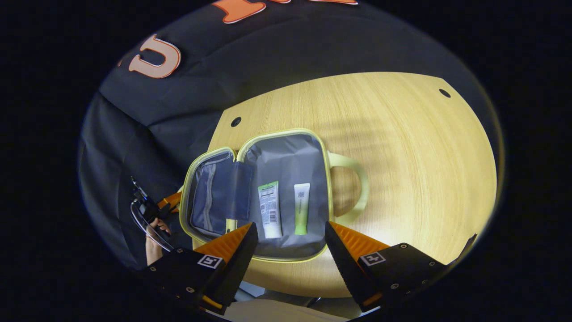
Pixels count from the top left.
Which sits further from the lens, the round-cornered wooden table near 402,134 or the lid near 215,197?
The lid

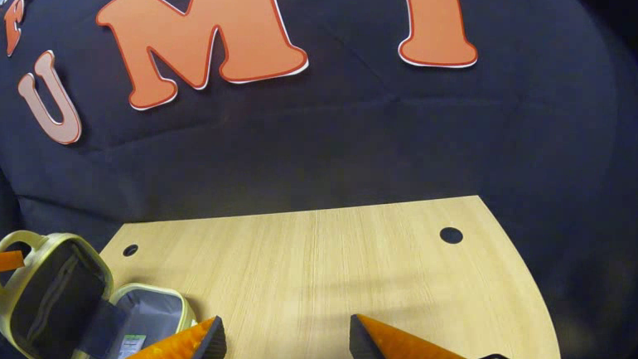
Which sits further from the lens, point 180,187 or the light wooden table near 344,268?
Point 180,187

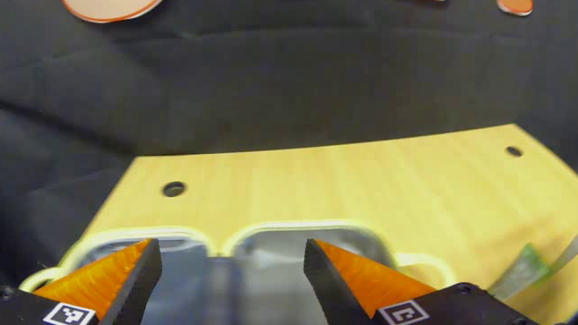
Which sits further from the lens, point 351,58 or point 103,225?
Point 351,58

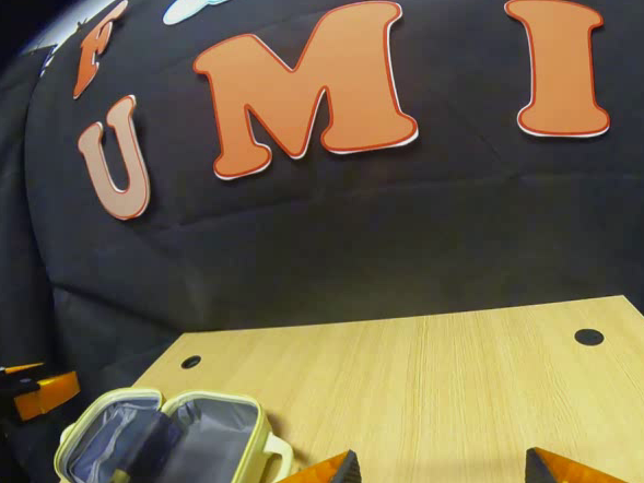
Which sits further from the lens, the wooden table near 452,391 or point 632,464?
The wooden table near 452,391

